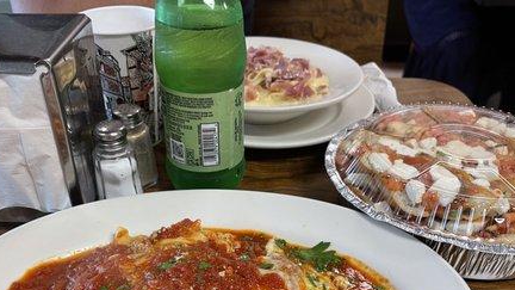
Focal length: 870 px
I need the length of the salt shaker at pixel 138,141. Approx. 78 mm.
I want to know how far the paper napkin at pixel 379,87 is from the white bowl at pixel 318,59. Approx. 80 mm.
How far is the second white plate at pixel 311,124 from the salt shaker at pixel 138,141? Approx. 200 mm.
